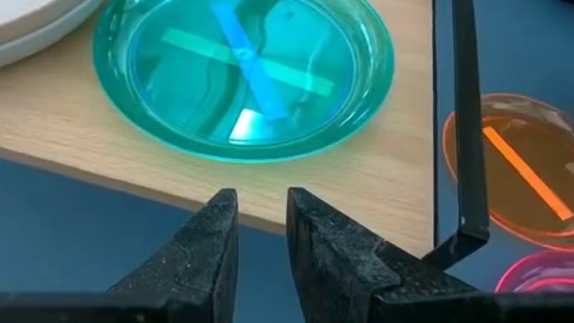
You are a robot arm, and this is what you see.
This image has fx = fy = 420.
Prompt: How far the fingers are from the orange strip?
A) 75.4 cm
B) 51.8 cm
C) 109.8 cm
D) 35.6 cm
Response: D

Prompt: Please give the horizontal and the vertical move that line up the jaws with the glossy translucent green plastic plate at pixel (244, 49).
A) 0.1 cm left / 2.5 cm up
B) 0.1 cm left / 2.5 cm down
Response: A

Prompt: What's the distance to the glossy translucent green plastic plate from the camera position?
A) 22.8 cm
B) 15.6 cm
Response: A

